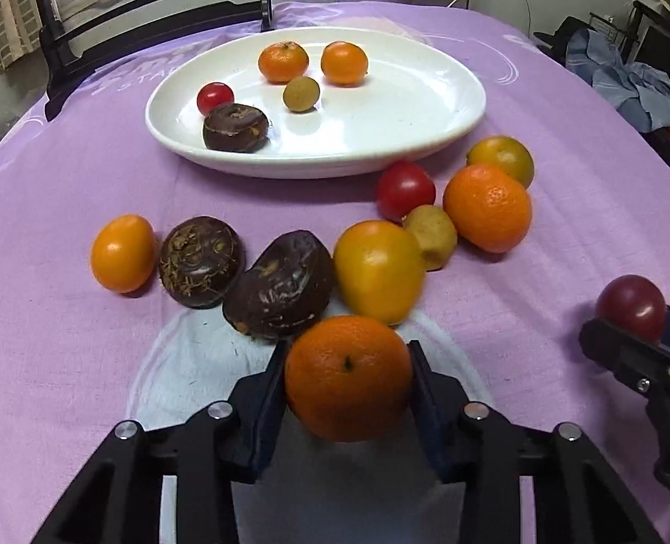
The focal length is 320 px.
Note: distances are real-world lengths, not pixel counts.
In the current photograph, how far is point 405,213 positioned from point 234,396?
11.1 centimetres

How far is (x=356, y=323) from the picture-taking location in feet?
0.34

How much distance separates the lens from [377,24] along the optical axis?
13.07 inches

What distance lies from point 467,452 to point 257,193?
0.16m

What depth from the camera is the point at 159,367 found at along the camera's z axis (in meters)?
0.12

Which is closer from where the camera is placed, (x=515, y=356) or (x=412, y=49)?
(x=515, y=356)

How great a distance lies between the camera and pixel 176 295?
130 millimetres

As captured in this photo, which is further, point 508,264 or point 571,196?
point 571,196

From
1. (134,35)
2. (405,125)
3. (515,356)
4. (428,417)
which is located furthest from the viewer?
(134,35)

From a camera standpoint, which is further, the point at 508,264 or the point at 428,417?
the point at 508,264

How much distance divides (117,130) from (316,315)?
0.27 m

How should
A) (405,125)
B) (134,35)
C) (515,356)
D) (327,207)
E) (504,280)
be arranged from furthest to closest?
(134,35) > (405,125) > (327,207) > (504,280) > (515,356)

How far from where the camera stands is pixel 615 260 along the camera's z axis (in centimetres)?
14.8

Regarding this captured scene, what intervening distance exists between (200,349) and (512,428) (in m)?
0.12

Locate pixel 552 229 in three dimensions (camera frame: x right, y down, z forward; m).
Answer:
(0.132, -0.026, 0.163)

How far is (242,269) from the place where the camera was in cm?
14.3

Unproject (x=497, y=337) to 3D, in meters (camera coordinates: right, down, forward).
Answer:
(0.072, 0.030, 0.129)

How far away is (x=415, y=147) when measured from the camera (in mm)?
144

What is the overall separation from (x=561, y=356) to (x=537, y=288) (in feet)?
0.12

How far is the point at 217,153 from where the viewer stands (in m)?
0.14

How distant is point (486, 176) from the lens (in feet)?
0.43

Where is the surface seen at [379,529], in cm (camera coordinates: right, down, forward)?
(1.5, 9.4, 8.9)
